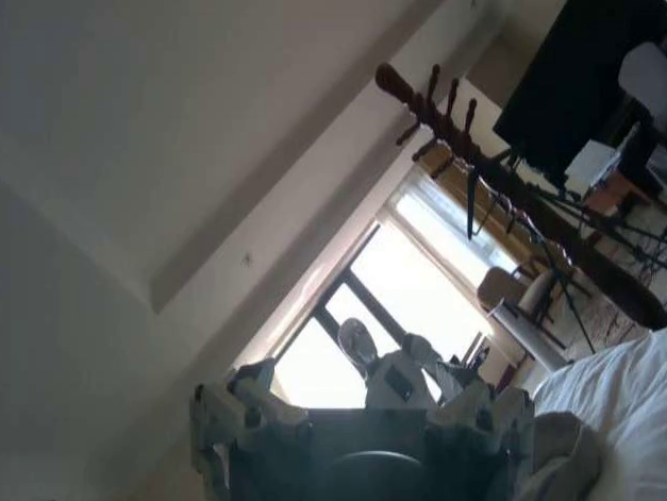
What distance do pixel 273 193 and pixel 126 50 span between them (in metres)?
1.36

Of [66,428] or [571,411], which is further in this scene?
[66,428]

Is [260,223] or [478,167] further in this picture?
[260,223]

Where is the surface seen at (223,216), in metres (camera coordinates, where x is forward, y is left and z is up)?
(2.595, 0.822, 0.191)

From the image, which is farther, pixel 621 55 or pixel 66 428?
pixel 621 55

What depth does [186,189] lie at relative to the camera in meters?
2.21

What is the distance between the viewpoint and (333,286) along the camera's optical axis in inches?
195.52

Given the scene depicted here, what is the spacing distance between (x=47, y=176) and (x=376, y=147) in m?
3.21

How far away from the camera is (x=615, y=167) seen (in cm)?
286.8

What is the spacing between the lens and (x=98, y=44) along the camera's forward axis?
4.761 feet

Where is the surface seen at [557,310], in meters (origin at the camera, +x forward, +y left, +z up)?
(4.146, -2.736, -0.545)

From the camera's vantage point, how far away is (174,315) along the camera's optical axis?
2559 millimetres

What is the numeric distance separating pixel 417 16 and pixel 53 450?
3.97 meters

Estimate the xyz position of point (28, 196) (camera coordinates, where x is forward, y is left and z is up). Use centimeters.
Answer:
(139.9, 123.0, 16.4)

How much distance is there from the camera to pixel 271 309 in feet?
11.16

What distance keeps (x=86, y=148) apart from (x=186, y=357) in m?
1.71

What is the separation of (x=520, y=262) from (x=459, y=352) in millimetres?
1190

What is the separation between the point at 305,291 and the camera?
12.902ft

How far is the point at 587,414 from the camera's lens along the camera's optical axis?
103.6cm

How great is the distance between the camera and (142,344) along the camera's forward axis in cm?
241.4

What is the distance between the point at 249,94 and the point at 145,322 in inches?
52.87

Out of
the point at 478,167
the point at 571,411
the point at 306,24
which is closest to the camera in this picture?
the point at 571,411

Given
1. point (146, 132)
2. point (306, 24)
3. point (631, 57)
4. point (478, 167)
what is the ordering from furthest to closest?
point (631, 57) > point (306, 24) > point (146, 132) > point (478, 167)
